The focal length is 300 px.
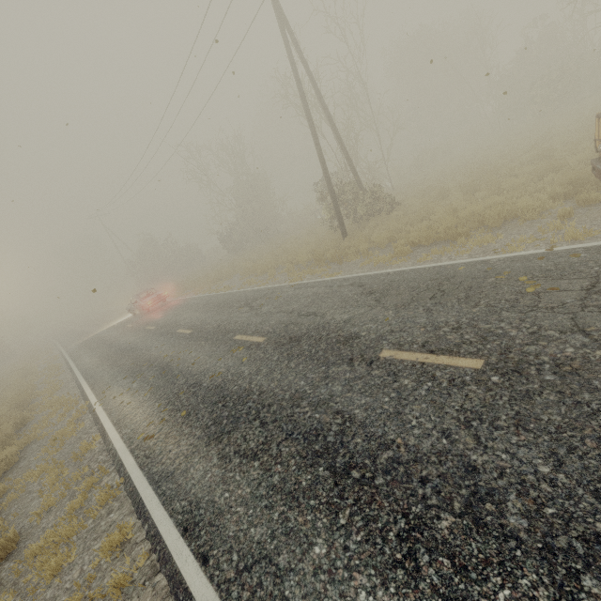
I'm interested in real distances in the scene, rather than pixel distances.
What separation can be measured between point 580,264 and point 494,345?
7.96 ft

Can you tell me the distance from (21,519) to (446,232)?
12026mm

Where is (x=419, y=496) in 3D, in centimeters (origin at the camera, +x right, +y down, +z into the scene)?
(110, 181, 278)

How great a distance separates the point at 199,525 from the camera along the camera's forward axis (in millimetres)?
3645

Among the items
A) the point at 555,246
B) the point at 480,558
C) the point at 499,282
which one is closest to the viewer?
the point at 480,558

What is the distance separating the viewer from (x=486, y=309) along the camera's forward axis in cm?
478

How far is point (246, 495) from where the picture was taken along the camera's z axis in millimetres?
3689

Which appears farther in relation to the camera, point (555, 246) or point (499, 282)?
point (555, 246)

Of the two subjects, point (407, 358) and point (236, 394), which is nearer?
point (407, 358)

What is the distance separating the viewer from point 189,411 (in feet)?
20.1

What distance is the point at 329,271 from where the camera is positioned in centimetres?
1156

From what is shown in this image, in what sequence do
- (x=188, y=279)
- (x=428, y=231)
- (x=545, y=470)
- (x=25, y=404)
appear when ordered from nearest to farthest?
(x=545, y=470), (x=428, y=231), (x=25, y=404), (x=188, y=279)

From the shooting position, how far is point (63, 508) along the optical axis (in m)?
5.47

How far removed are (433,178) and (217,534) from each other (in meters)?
20.1

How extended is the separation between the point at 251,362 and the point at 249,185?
1022 inches

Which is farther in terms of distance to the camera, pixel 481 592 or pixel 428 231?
pixel 428 231

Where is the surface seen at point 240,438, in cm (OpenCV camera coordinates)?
(-93, 214, 467)

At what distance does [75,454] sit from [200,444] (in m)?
4.23

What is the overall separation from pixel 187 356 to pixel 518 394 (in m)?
8.27

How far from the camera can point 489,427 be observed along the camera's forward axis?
3039mm

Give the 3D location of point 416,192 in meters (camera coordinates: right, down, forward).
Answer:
(6.34, -5.88, 16.42)

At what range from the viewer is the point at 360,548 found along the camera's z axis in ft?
8.66

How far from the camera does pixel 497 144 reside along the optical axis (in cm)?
1972
